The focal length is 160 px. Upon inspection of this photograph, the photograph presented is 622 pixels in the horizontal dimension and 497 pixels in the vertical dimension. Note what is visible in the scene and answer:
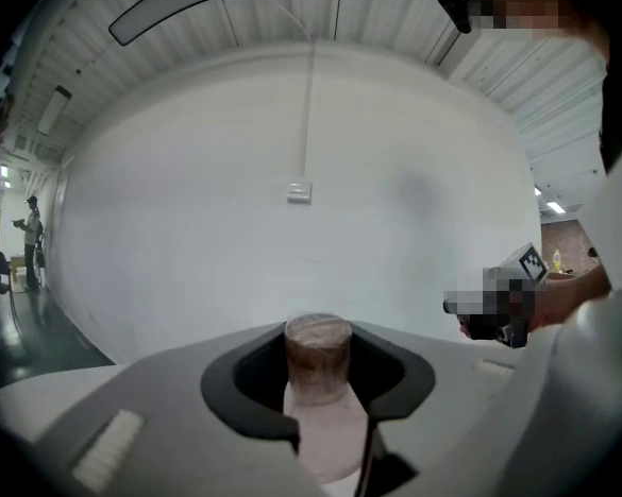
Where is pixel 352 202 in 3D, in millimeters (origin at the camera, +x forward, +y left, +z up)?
(587, -158, 178)

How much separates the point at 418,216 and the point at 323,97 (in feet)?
2.333

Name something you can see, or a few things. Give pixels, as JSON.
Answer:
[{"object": "small bottle", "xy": [319, 361]}]

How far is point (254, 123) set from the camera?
595 millimetres

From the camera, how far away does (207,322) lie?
0.590 m

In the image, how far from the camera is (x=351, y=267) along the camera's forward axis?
58.4 cm

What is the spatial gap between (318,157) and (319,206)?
20.7 centimetres

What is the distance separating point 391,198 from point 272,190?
18.67 inches

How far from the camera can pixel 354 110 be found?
1.935ft

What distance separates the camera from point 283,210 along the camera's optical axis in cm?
59.1

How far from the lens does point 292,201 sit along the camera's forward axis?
1.935ft

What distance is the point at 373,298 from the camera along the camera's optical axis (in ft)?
1.907

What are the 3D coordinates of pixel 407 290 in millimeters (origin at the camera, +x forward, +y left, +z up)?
(579, -393, -174)

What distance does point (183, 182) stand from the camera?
1.966 feet

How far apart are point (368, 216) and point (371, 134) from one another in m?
0.384
